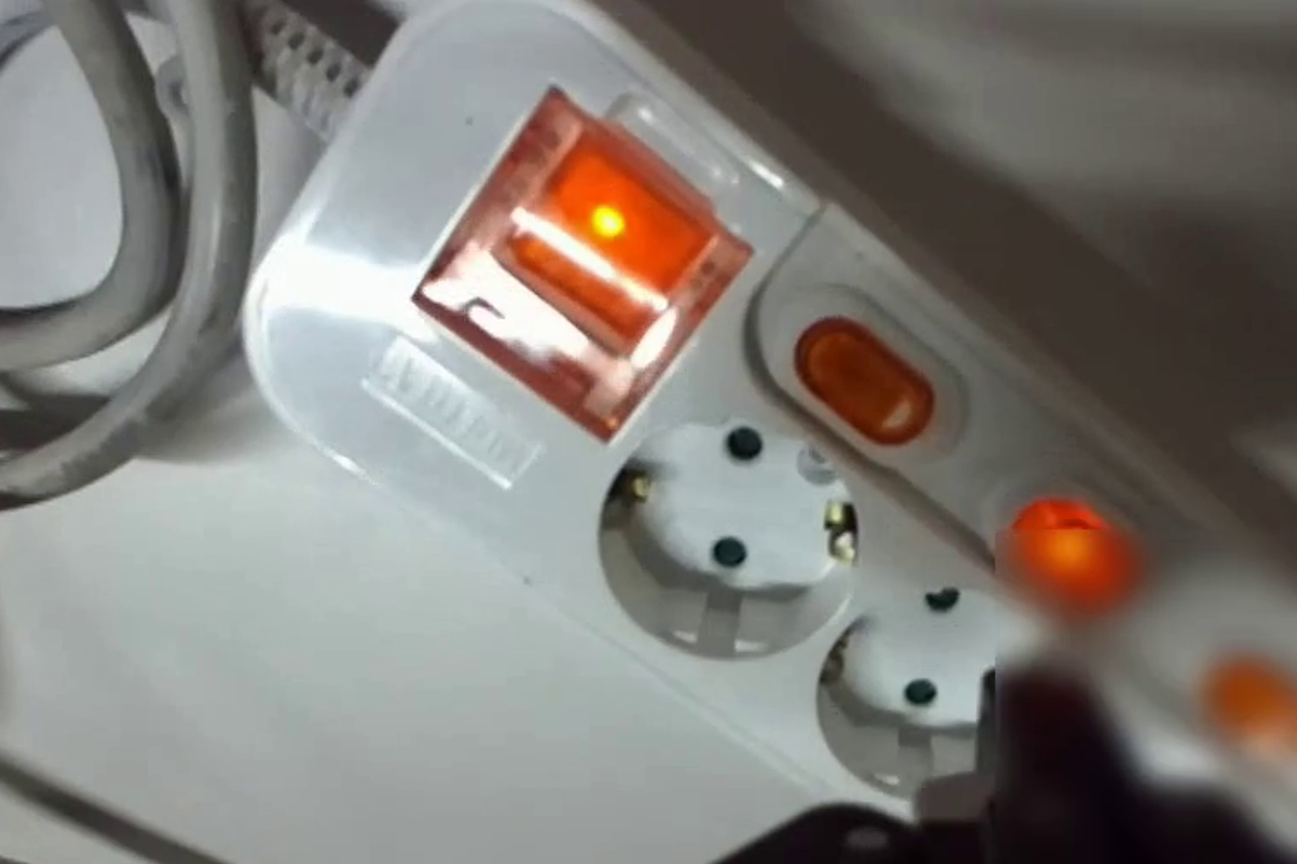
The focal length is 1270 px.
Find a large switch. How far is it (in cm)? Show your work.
Location: (614, 237)
Opposite edges: (504, 368), (660, 159)
Size in pixels = sqrt((660 - 504)^2 + (368 - 159)^2) = 261 px
Actual size: about 3.6 cm
Distance from the camera = focal length * actual size / size in pixels = 1270 * 3.6 / 261 = 17.5 cm
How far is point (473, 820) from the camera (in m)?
0.263
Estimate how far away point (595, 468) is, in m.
0.184
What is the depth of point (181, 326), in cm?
18.5
